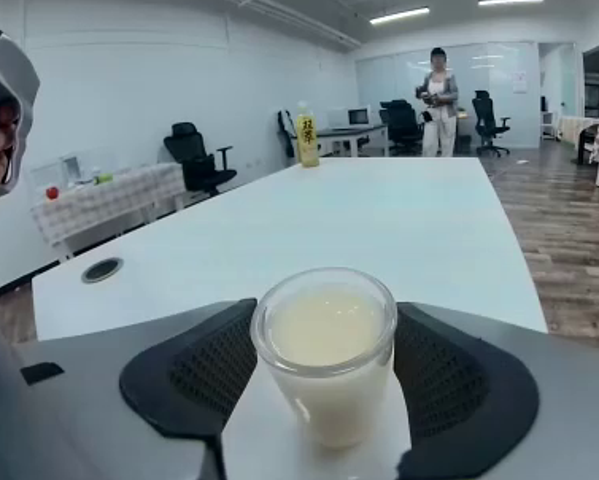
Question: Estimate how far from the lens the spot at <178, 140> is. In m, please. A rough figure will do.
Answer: The distance between the lens and the spot at <178, 140> is 2.35 meters.

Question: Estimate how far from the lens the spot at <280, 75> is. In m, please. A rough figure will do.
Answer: The distance between the lens and the spot at <280, 75> is 3.29 meters.

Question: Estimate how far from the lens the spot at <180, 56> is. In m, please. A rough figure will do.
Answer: The distance between the lens and the spot at <180, 56> is 2.09 meters.

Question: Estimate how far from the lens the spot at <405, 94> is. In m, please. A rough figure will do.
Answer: The distance between the lens and the spot at <405, 94> is 4.26 meters.

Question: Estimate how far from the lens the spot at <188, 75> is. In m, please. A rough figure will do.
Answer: The distance between the lens and the spot at <188, 75> is 2.25 meters.

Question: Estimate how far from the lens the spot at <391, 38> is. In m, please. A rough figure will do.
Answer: The distance between the lens and the spot at <391, 38> is 3.83 meters.

